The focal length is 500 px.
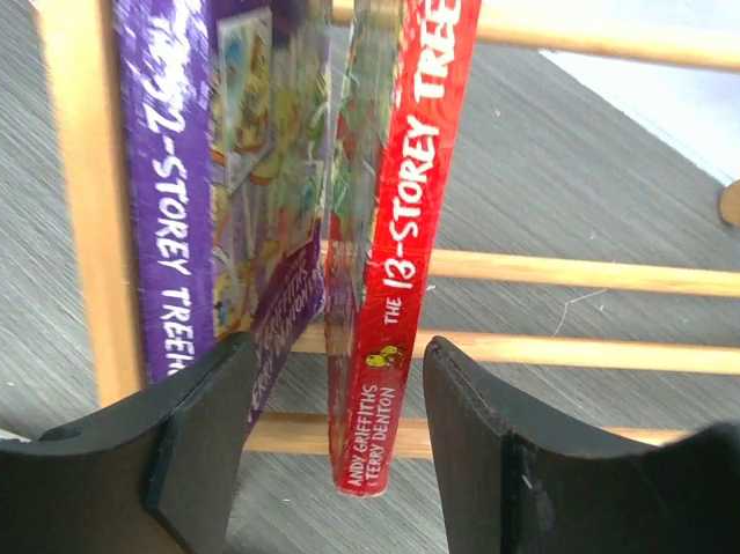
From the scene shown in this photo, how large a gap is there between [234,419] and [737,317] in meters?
0.350

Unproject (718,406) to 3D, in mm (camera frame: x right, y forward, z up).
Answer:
(216, 317, -80)

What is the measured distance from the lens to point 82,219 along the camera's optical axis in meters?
0.108

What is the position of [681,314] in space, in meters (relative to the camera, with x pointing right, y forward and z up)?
(0.203, 0.334, -0.024)

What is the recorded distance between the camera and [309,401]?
0.914ft

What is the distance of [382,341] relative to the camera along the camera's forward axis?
0.134m

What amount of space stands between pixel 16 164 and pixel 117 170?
0.843 feet

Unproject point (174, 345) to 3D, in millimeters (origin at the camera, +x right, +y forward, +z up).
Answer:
(-51, 127, -18)

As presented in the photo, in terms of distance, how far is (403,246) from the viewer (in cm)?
12.2

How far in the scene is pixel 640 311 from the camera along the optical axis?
1.083 ft

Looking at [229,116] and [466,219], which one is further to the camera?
[466,219]

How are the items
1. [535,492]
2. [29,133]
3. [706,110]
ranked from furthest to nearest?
[706,110], [29,133], [535,492]

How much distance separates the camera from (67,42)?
0.093 m

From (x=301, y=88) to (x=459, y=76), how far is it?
0.084 meters

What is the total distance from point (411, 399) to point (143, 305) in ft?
0.641

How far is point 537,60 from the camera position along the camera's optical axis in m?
0.389

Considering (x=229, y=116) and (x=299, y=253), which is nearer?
(x=229, y=116)

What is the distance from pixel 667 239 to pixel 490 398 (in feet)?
1.046

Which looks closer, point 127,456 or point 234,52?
point 127,456

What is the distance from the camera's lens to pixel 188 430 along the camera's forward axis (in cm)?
8.7

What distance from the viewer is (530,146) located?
36.1cm

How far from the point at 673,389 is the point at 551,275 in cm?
11.7

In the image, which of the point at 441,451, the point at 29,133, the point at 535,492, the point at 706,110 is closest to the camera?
the point at 535,492
